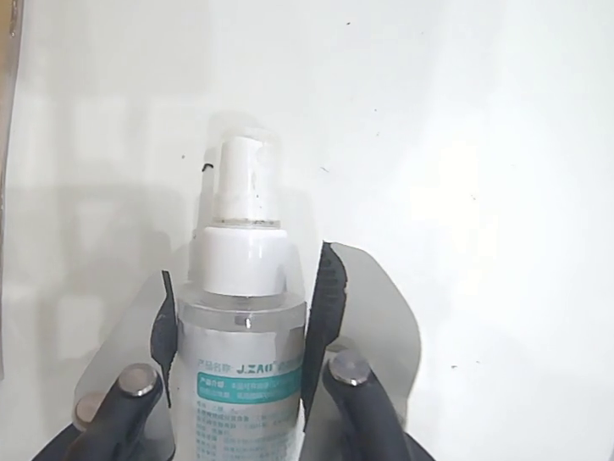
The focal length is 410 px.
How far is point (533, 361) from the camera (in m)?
0.14
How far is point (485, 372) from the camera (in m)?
0.14
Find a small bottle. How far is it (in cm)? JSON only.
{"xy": [238, 363], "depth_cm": 10.6}
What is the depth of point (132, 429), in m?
0.08
